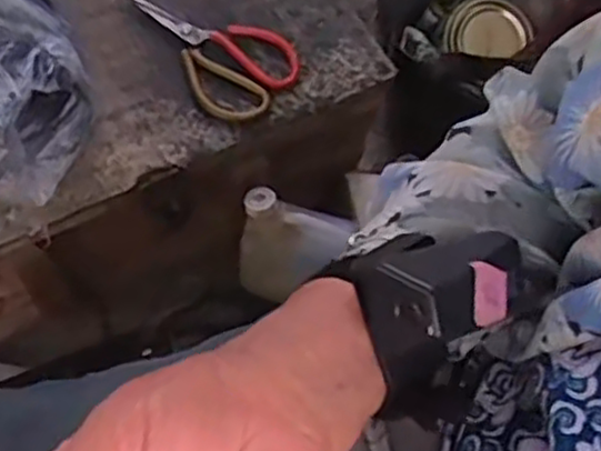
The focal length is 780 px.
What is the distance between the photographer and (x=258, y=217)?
0.68 meters

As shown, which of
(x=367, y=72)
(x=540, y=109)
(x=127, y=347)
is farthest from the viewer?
(x=127, y=347)

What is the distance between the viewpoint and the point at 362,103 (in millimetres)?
694

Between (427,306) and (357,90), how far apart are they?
44.6 centimetres

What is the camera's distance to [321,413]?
0.904ft

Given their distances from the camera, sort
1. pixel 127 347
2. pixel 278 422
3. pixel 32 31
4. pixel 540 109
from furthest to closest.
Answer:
pixel 127 347, pixel 32 31, pixel 540 109, pixel 278 422

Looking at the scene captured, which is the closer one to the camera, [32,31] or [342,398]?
[342,398]

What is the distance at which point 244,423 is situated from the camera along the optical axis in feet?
0.84

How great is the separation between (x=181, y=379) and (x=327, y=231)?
462mm

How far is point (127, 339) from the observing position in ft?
2.58

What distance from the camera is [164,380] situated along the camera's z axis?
247 millimetres

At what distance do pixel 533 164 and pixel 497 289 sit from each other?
7.2 cm

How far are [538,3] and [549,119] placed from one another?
1.389ft

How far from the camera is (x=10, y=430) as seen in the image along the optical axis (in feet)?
1.21

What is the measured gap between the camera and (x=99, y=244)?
698 millimetres

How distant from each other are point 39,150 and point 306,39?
0.822 feet

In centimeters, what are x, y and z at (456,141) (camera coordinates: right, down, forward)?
(6.8, -3.7, 34.8)

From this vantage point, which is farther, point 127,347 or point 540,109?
point 127,347

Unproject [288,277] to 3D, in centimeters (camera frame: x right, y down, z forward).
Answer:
(-1.2, 4.9, 75.3)

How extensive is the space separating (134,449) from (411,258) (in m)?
0.11

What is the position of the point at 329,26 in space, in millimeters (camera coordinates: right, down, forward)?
(25, -176, 689)

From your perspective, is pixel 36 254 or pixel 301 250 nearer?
pixel 36 254

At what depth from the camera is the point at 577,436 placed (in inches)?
11.35
